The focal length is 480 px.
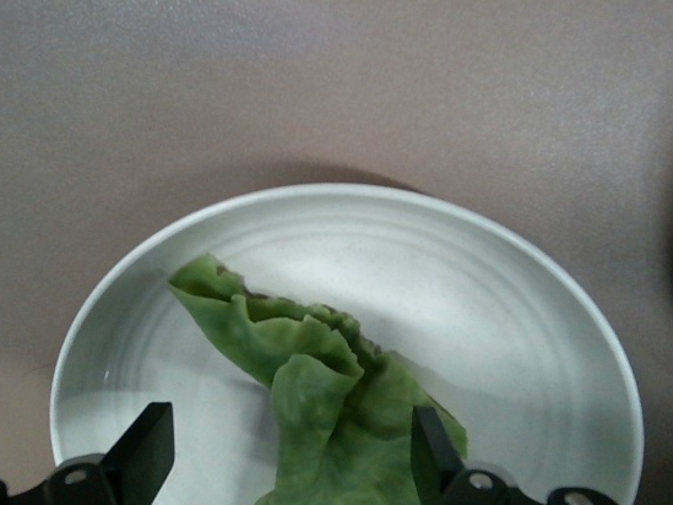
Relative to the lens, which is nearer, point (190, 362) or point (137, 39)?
point (137, 39)

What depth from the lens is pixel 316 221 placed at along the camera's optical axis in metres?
0.14

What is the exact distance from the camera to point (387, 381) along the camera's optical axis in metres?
0.16

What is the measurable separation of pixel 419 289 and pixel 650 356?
87 millimetres

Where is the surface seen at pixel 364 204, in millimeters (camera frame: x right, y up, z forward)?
(8, 14, 136)

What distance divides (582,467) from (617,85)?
127mm

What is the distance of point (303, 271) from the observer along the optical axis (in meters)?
0.16

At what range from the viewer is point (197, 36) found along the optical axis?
0.468ft

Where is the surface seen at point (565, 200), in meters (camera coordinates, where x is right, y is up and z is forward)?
(0.073, 0.017, 0.153)

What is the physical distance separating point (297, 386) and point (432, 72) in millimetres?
104

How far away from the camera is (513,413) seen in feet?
0.56

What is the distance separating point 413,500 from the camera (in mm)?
153

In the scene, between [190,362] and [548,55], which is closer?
[548,55]

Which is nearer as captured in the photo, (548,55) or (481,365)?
(548,55)

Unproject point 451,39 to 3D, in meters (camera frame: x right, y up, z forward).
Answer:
(0.034, 0.062, 0.140)

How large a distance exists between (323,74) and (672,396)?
6.56 inches

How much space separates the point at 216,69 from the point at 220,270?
2.49 inches

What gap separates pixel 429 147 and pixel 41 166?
130 mm

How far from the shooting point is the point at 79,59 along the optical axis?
14.6 centimetres

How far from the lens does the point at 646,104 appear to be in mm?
143

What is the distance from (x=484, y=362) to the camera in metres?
0.17
